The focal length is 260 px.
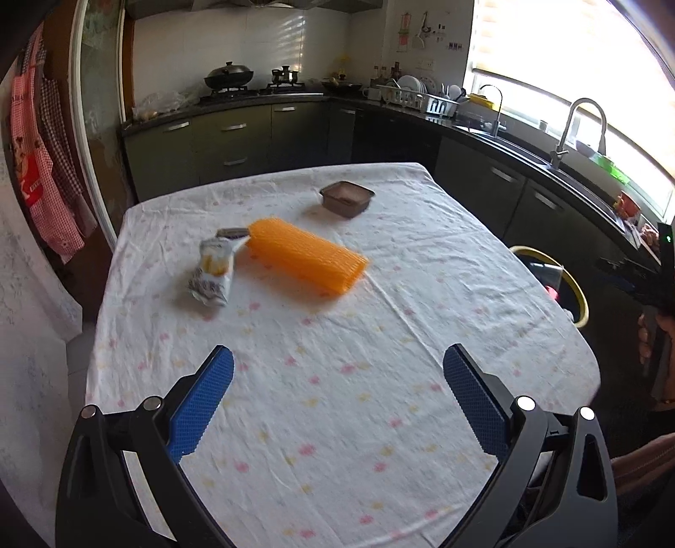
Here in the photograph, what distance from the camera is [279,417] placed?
6.74 inches

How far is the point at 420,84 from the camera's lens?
1.19 metres

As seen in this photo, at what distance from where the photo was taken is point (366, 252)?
0.32m

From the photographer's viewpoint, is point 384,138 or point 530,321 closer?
point 530,321

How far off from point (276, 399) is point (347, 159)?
5.020 ft

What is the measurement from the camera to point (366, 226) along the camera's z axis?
36.3 centimetres

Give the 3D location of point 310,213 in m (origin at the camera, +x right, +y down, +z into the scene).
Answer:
(-0.036, -0.096, 0.377)

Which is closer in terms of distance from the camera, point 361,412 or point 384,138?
point 361,412

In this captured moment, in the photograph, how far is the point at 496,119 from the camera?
94.6 cm

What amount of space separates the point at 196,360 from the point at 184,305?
6.9 centimetres

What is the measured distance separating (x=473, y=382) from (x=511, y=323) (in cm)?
23.2

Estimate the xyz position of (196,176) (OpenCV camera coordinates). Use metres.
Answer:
(-0.795, -0.582, 1.266)

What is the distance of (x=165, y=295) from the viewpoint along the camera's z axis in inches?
9.51

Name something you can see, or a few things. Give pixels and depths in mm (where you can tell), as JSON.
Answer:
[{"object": "table", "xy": [338, 443], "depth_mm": 160}, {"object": "snack wrapper", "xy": [213, 269], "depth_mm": 238}, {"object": "orange mesh roll", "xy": [306, 255]}, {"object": "small brown tray", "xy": [347, 198], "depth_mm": 371}]

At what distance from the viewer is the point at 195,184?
1291 mm

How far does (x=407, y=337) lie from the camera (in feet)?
0.76

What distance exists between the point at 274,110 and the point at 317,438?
5.186ft

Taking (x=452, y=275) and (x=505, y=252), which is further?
(x=505, y=252)
